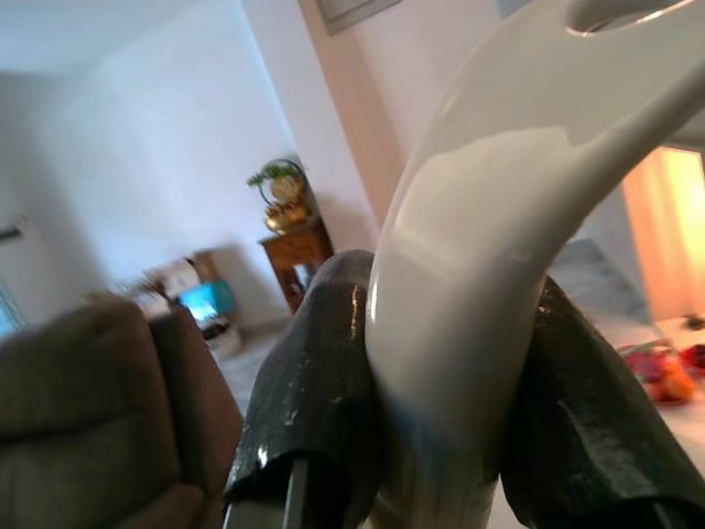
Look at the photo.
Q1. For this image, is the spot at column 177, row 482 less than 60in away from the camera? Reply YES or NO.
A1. YES

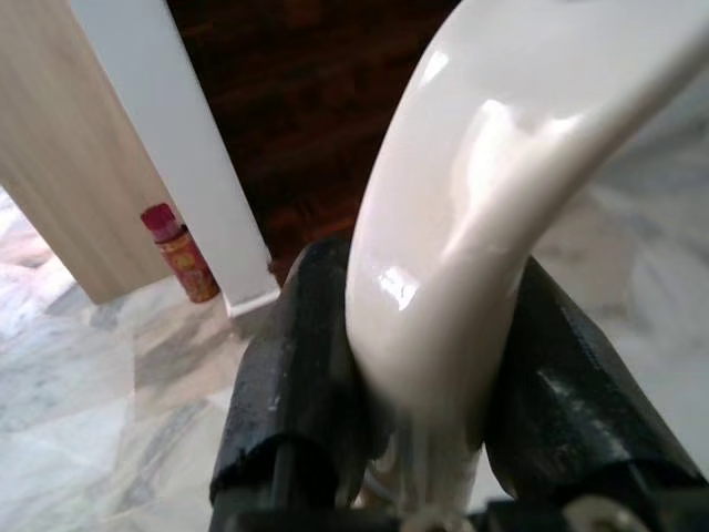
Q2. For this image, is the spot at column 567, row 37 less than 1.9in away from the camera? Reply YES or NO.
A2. NO

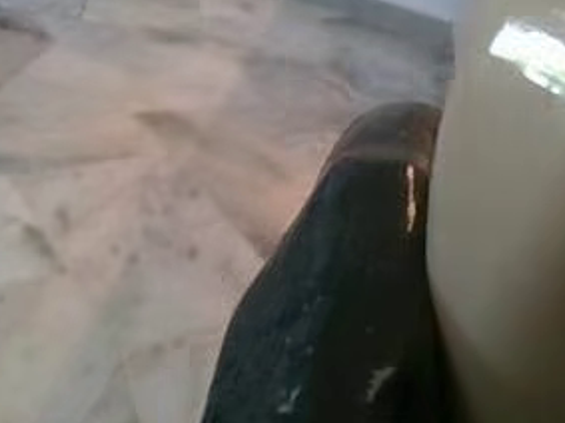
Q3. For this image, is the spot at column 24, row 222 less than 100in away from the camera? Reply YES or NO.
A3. YES

